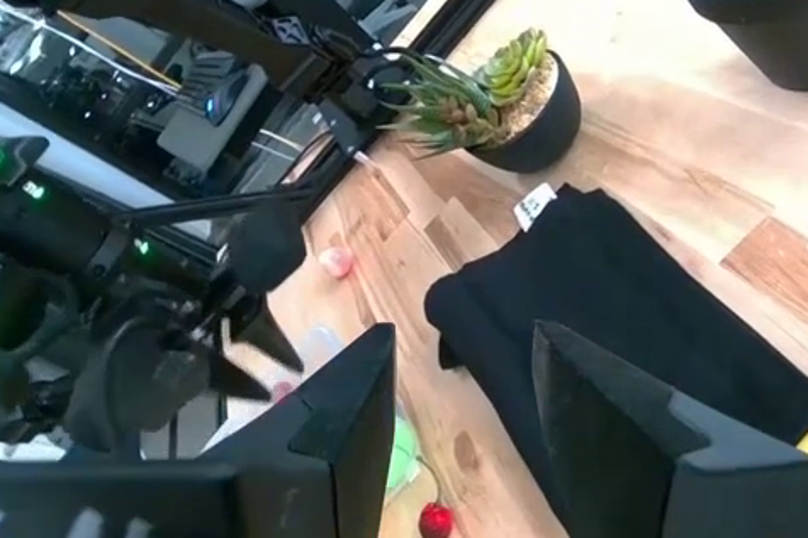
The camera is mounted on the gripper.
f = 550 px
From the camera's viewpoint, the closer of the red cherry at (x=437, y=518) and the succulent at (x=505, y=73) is the red cherry.
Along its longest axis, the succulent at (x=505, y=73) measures 6.1 centimeters.
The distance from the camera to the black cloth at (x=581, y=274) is 36.5 centimeters.
